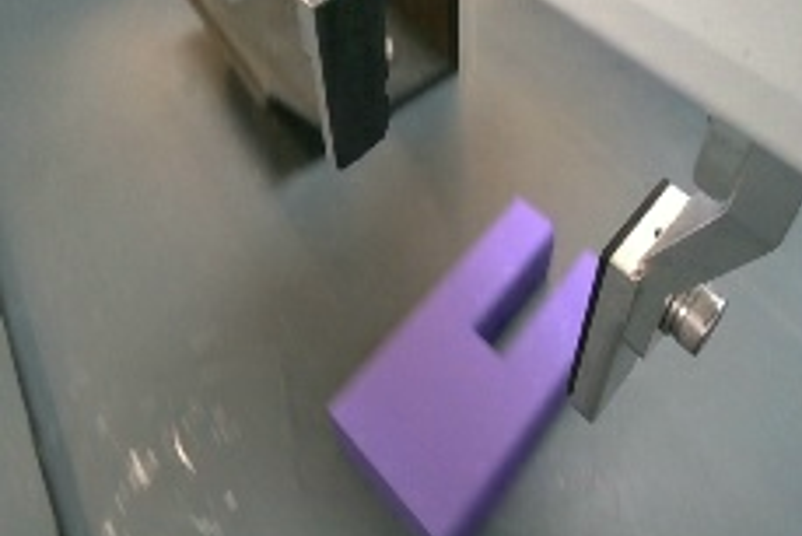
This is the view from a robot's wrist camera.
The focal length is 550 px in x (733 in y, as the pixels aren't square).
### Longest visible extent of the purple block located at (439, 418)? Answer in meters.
0.101 m

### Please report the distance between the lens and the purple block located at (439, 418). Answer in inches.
6.9 in

